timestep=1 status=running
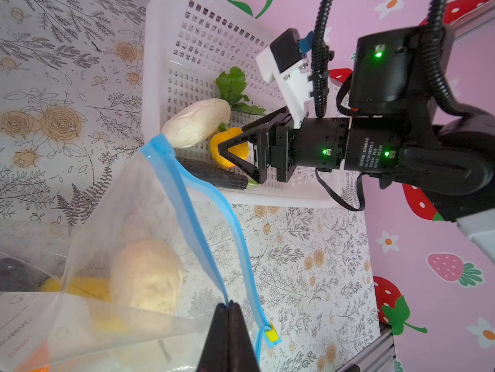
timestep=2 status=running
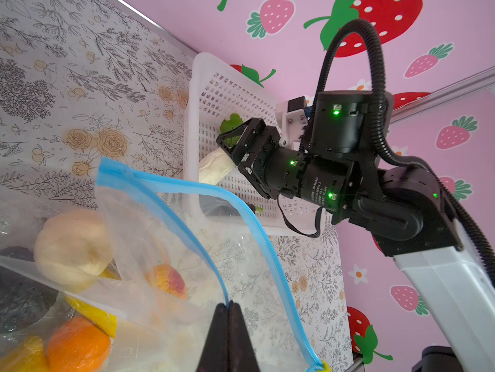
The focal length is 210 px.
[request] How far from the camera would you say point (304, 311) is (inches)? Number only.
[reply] 21.5
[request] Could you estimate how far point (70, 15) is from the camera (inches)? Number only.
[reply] 11.8
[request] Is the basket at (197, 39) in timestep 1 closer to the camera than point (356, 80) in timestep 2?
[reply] yep
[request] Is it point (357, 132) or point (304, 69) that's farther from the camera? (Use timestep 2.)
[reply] point (304, 69)
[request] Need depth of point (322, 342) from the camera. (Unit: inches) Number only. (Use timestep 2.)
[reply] 22.5
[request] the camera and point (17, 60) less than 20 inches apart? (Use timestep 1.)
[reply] yep
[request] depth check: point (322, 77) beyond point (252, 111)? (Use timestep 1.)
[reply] nope
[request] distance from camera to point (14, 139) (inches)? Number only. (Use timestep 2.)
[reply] 8.9
